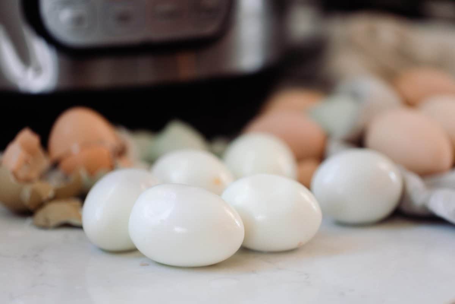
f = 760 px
Give me the width of the white peeled egg at (184, 226), please.
(1) 0.3 in
(2) 0.9 in
(3) 0.5 in
(4) 1.6 in
Answer: 4
What's your best estimate of how long the white peeled egg at (184, 226) is?
(1) 2.2 in
(2) 3.8 in
(3) 1.3 in
Answer: 1
How wide is the control panel button at (74, 18), for grasping purposes?
(1) 2.2 in
(2) 1.3 in
(3) 0.8 in
(4) 3.6 in
Answer: 3
Give me the range from the camera to the brown egg at (292, 132).
(1) 19.9 in
(2) 38.6 in
Answer: 1
